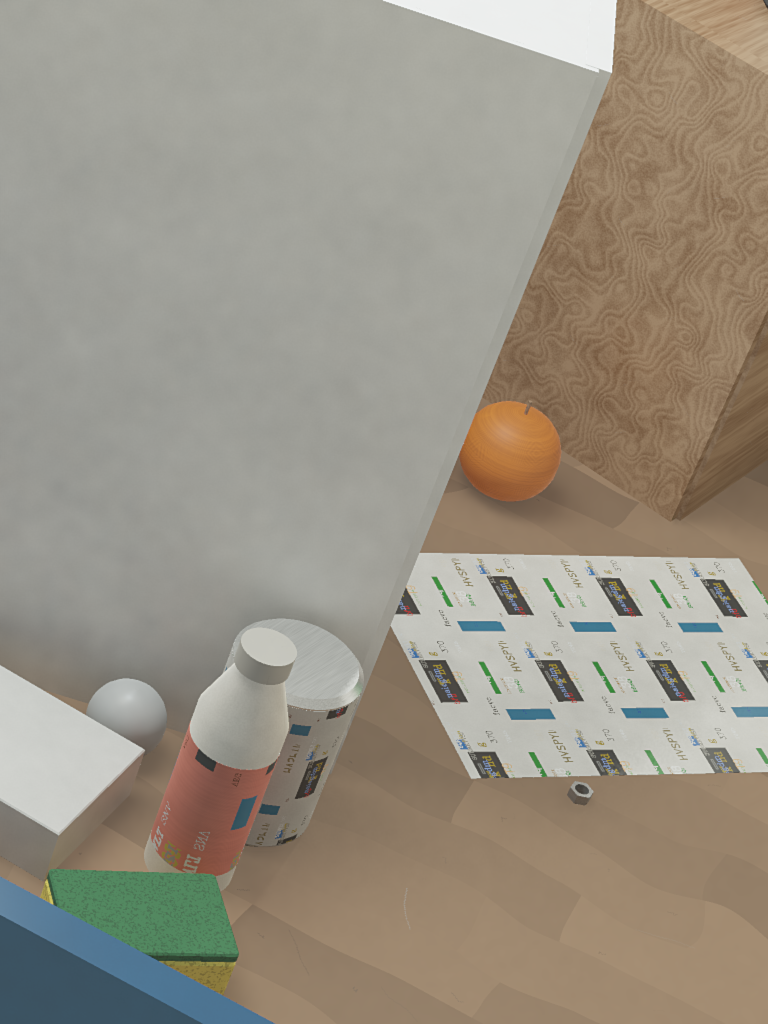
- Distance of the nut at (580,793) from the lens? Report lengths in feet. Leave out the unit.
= 5.7
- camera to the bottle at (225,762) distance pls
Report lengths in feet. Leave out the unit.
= 5.0
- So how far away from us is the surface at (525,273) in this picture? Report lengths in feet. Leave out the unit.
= 4.9
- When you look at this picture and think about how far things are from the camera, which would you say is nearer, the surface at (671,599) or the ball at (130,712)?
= ball at (130,712)
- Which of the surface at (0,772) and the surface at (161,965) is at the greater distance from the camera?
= surface at (0,772)
